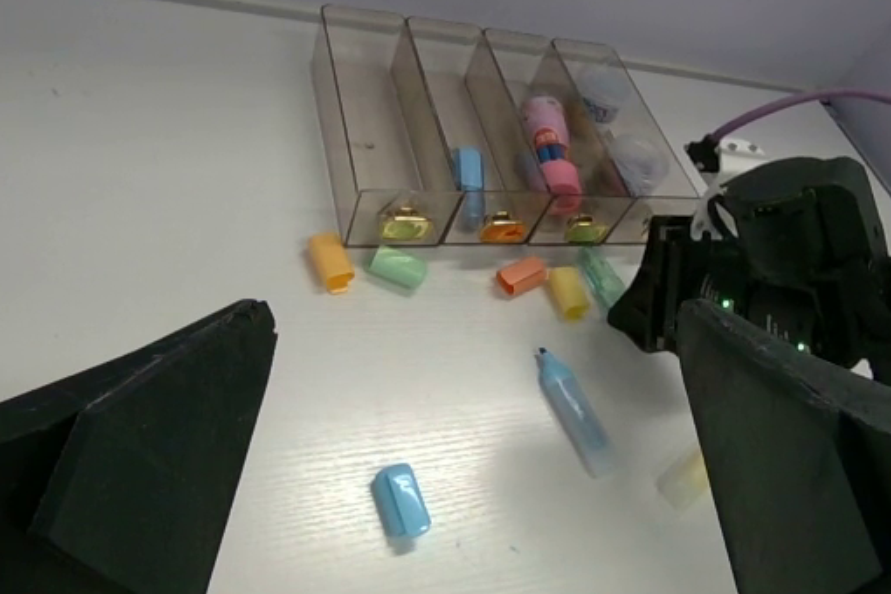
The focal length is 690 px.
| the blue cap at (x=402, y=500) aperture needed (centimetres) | 2.7 |
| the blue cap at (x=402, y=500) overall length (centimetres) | 4.4 |
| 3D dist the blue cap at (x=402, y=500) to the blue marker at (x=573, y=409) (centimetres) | 14.5 |
